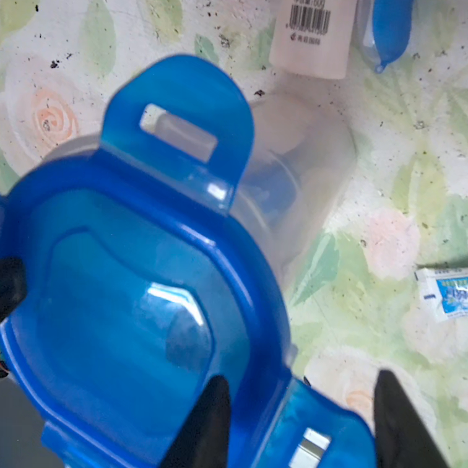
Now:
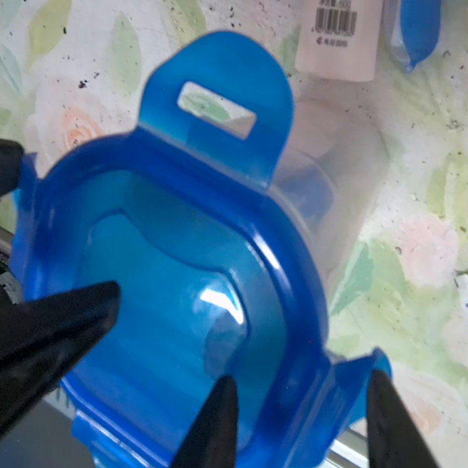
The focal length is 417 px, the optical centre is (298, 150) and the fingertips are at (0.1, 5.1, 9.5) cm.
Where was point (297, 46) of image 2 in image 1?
[272, 40]
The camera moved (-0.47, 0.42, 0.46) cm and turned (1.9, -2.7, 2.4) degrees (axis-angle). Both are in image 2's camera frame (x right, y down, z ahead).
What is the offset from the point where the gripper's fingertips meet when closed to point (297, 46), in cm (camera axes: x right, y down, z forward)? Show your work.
In image 1: (272, 40)
Lens distortion: small
With the camera's turn undone = (272, 40) rotated by (-1.9, 2.7, -2.4) degrees = (288, 56)
Parallax in y = 56 − 46 = 10 px
Pixels from centre = 56 − 150 = -94 px
Depth = (focal length × move down − pixels from centre × move ahead) ÷ parallax = (417 × 0.42 − (-94) × 0.46) ÷ 10 = (175.14 − (-43.24)) ÷ 10 = 218.38 ÷ 10 = 21.8 cm
Right of the camera ≈ 0.0 cm
Down from the camera ≈ -5.1 cm
Offset = (right, down, depth) − fingertips = (0.0, -5.1, 21.8) − (0.1, 5.1, 9.5) = (-0.1, -10.2, 12.3) cm
Between the fingers? no
